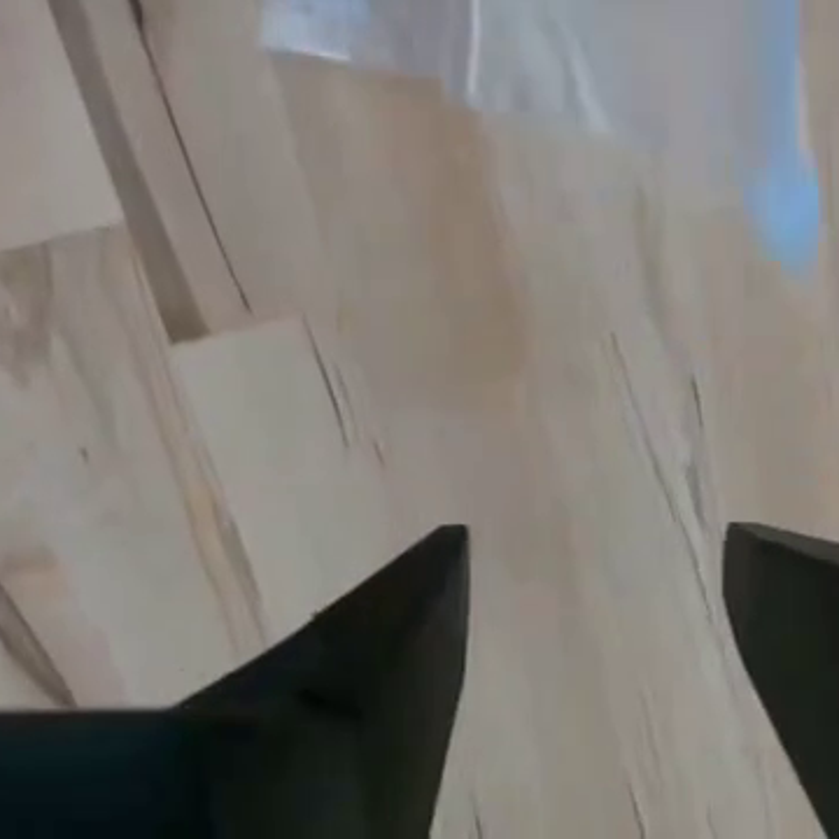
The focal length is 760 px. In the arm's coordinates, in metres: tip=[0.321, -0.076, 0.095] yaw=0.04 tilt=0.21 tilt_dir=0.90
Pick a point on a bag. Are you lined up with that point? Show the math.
Bag: at (544, 57)
Spot straight below the gripper: (512, 419)
Error right in the image ≈ 0.008 m
Error up in the image ≈ 0.093 m
Image right, in the arm's axes = (cos(yaw), sin(yaw)) = (cos(0.04), sin(0.04)) = (0.999, 0.040)
Image up, in the arm's axes = (-sin(yaw), cos(yaw)) = (-0.040, 0.999)
Move = error right × image right + error up × image up = 0.008 × (0.999, 0.040) + 0.093 × (-0.040, 0.999) = (0.004, 0.093) m
New position = tip + move = (0.321, -0.076) + (0.004, 0.093) = (0.325, 0.017) m
Length of the move = √(0.004² + 0.093²) = 0.093 m
Lined up (within 0.02 m)? 0.093 ≥ 0.02, so no
